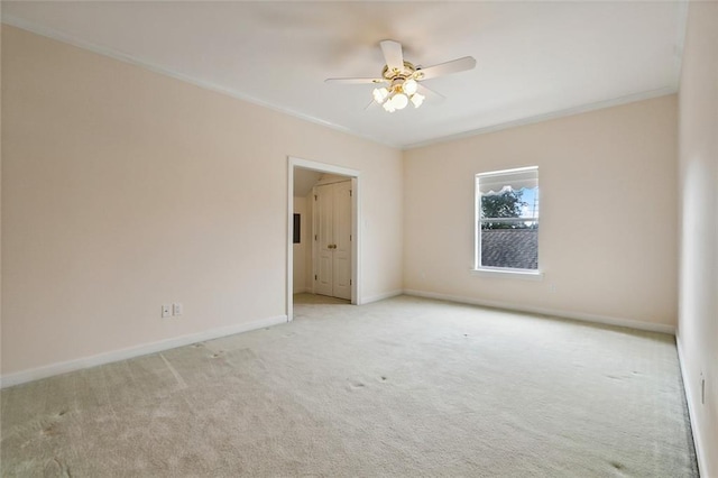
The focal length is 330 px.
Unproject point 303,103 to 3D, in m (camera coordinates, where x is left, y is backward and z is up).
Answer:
(0.69, -4.13, 1.68)

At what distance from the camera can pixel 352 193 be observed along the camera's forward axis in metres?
5.47

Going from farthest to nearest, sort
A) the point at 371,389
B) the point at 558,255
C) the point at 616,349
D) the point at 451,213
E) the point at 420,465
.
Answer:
the point at 451,213
the point at 558,255
the point at 616,349
the point at 371,389
the point at 420,465

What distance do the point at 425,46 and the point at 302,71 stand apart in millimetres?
1219

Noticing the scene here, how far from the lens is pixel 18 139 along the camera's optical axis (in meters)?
2.52

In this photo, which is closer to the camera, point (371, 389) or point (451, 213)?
point (371, 389)

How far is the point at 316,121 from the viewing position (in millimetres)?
4688

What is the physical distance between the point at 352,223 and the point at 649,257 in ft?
12.7

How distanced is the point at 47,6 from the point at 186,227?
6.31 feet

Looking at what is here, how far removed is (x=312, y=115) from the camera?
4516 mm

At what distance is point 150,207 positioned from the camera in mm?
3195

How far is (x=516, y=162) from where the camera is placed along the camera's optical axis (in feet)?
16.1

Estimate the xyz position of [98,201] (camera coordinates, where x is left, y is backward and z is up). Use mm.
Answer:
(2265, -2889, 326)

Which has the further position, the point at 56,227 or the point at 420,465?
the point at 56,227

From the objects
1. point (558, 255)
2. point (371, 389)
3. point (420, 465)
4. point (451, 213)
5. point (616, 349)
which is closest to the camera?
point (420, 465)

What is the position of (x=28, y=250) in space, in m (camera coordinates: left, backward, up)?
(2.54, -2.56, -0.09)

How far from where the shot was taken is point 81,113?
2814mm

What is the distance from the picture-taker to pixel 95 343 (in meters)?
2.88

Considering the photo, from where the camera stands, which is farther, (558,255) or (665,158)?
(558,255)

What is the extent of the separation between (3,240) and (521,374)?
13.4 ft

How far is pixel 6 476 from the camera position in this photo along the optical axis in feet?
5.12

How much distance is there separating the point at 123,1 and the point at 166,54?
684 millimetres

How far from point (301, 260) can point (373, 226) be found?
1.83 meters
